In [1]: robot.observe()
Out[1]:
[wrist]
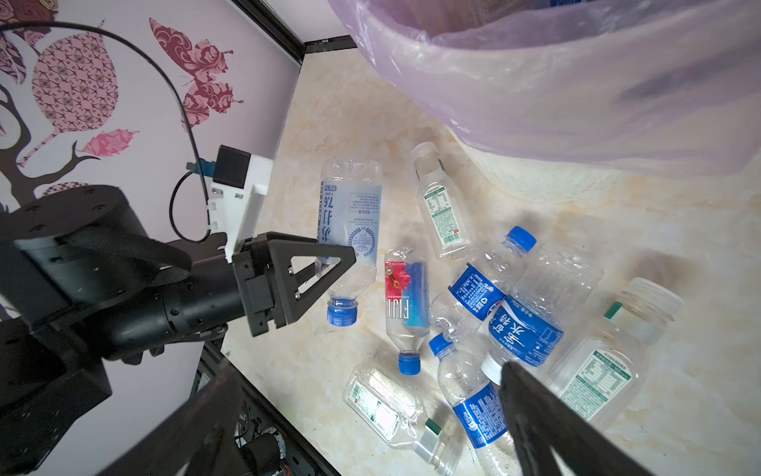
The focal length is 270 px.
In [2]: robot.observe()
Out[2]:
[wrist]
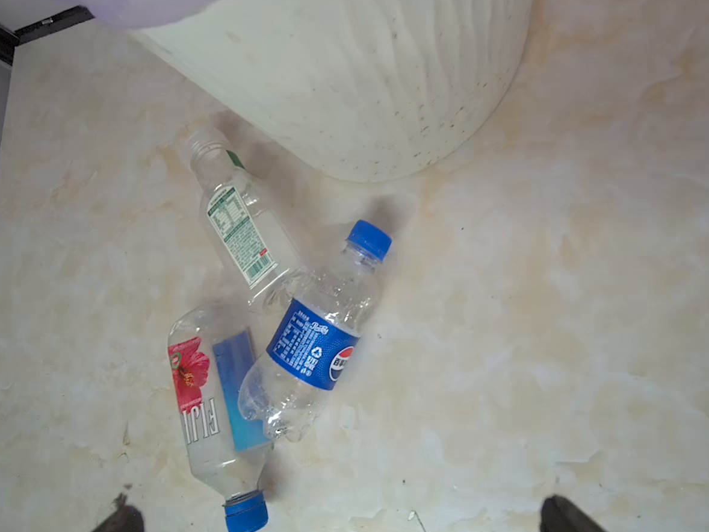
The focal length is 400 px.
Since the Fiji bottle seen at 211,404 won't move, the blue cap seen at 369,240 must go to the left in the image to meet it.
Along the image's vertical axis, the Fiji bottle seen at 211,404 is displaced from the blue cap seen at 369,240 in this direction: down.
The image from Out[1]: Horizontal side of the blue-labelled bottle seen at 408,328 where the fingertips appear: left
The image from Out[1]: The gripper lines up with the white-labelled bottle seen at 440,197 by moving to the right.
